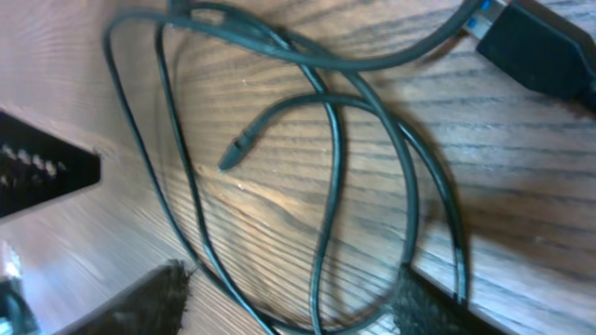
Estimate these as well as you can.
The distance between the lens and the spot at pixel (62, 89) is 329 millimeters.
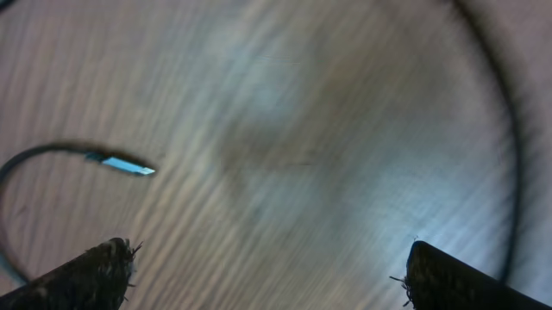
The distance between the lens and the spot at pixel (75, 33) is 163 millimeters.
